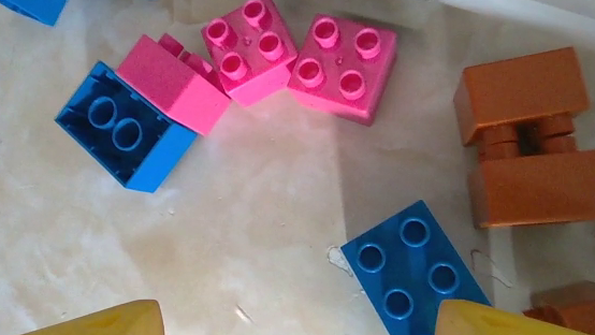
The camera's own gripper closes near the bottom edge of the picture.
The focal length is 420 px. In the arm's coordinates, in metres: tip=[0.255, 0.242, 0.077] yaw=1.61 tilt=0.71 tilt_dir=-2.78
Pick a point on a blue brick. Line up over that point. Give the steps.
Blue brick: at (416, 287)
Spot straight below the gripper: (347, 294)
Offset right in the picture ≈ 0.025 m
Offset up in the picture ≈ 0.004 m
Picture right, in the arm's axes = (cos(yaw), sin(yaw)) = (cos(1.61), sin(1.61)) = (-0.039, 0.999)
Picture up, in the arm's axes = (-sin(yaw), cos(yaw)) = (-0.999, -0.039)
Move = offset right · picture right + offset up · picture up = 0.025 · (-0.039, 0.999) + 0.004 · (-0.999, -0.039) = (-0.005, 0.025) m
Target = tip + move = (0.255, 0.242) + (-0.005, 0.025) = (0.250, 0.267) m
Length of the move = √((-0.005)² + 0.025²) = 0.025 m
Lined up already (within 0.02 m)? 0.025 ≥ 0.02, so no
